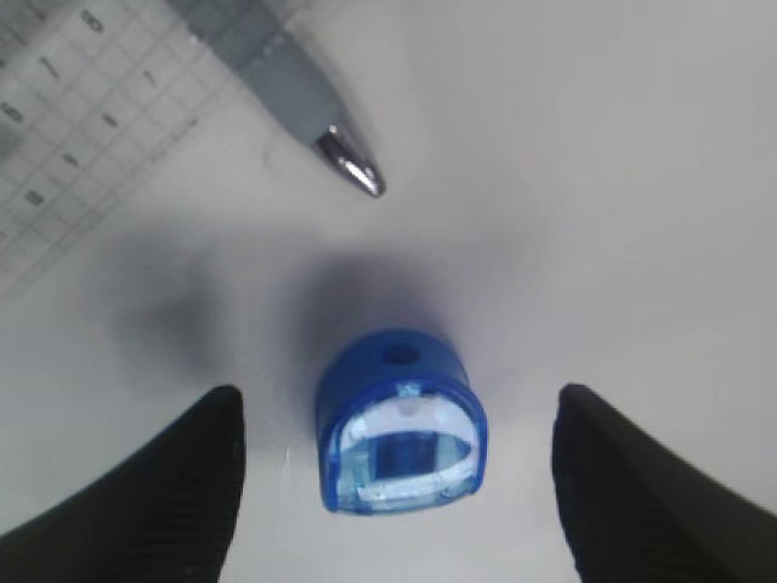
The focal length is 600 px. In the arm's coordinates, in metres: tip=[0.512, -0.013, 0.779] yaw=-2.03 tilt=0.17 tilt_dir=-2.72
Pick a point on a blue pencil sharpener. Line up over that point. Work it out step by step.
Blue pencil sharpener: at (401, 418)
Where the gripper would land: (401, 428)
Error right in the image ≈ 0.000 m
Error up in the image ≈ 0.004 m
Image right, in the arm's axes = (cos(yaw), sin(yaw)) = (cos(-2.03), sin(-2.03)) = (-0.443, -0.896)
Image up, in the arm's axes = (-sin(yaw), cos(yaw)) = (0.896, -0.443)
Move = error right × image right + error up × image up = 0.000 × (-0.443, -0.896) + 0.004 × (0.896, -0.443) = (0.004, -0.002) m
New position = tip + move = (0.512, -0.013) + (0.004, -0.002) = (0.516, -0.015) m
Length of the move = √(0.004² + (-0.002)²) = 0.004 m
Lined up before moving (within 0.02 m)? 0.004 < 0.02, so yes
